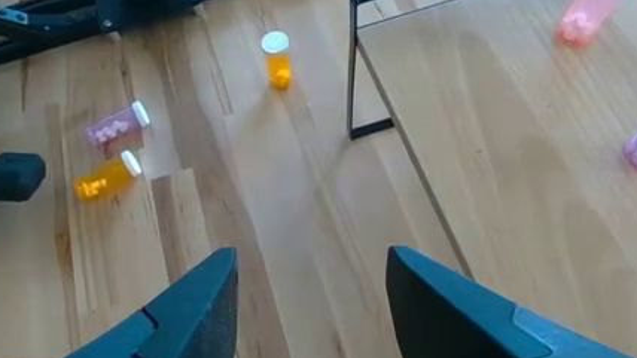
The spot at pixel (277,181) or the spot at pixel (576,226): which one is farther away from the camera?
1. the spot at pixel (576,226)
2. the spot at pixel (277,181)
2

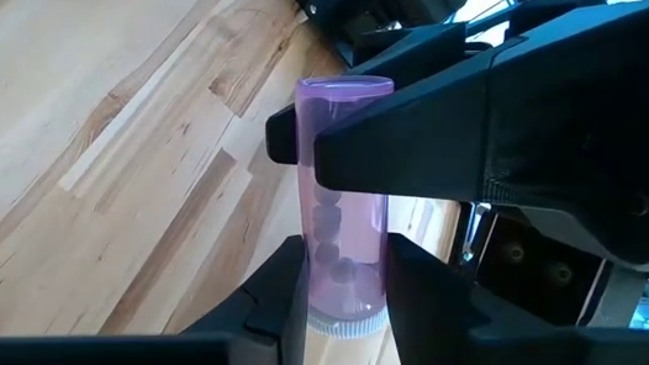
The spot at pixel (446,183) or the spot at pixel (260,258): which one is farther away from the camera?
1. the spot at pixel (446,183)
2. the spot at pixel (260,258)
2

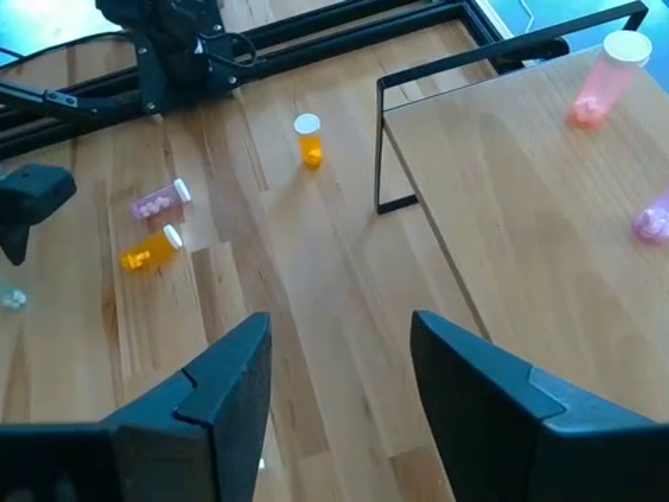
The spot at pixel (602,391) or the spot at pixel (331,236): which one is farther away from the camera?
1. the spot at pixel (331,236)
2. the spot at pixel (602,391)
1

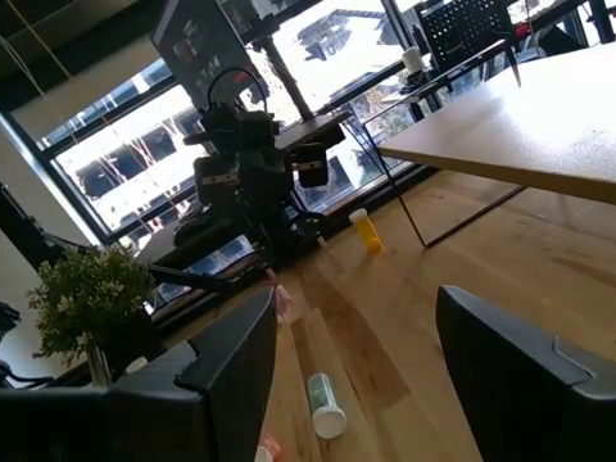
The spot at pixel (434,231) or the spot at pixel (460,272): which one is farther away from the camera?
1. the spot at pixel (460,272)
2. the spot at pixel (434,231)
2

